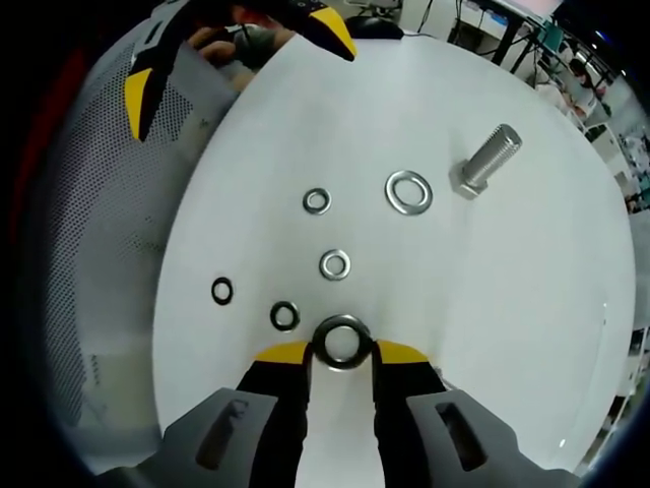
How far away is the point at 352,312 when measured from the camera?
128 millimetres

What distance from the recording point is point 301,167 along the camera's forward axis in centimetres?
15.2

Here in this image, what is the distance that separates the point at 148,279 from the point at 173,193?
87 mm

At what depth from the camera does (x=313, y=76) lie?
181 mm

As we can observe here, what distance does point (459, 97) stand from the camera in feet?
0.576

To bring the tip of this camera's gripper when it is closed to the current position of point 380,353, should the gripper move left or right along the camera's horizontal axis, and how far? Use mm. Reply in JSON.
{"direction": "right", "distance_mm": 19}

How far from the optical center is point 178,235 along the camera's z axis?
0.468 feet

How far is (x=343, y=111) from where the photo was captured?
165mm

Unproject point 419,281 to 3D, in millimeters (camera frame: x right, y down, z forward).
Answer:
(57, 21, 131)

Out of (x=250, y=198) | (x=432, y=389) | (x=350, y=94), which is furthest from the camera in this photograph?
(x=350, y=94)

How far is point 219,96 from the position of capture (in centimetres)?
16.7

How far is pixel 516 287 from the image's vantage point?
0.127 meters

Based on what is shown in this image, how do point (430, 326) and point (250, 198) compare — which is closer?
point (430, 326)

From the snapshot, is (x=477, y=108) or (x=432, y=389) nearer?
(x=432, y=389)

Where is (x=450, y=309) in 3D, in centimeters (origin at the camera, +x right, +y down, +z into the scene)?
(7.9, 4.1, 12.6)

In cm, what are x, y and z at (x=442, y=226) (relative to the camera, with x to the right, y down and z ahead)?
(7.8, -1.6, 13.9)

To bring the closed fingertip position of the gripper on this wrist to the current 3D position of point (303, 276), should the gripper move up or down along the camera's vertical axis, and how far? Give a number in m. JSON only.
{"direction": "up", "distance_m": 0.045}

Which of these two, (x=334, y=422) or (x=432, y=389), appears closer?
(x=432, y=389)

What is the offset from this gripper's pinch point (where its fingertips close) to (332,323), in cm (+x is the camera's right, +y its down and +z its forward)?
(-0.4, -1.6, 0.0)

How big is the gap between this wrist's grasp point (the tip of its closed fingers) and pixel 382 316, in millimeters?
33

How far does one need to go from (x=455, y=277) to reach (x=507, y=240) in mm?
66

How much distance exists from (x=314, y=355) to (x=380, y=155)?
0.490 feet

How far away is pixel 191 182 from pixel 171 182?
0.033 metres

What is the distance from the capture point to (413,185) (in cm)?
14.6

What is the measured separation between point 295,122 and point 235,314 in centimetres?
16.1

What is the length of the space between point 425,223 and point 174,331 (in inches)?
8.11

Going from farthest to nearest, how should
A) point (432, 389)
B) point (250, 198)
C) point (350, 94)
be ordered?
1. point (350, 94)
2. point (250, 198)
3. point (432, 389)
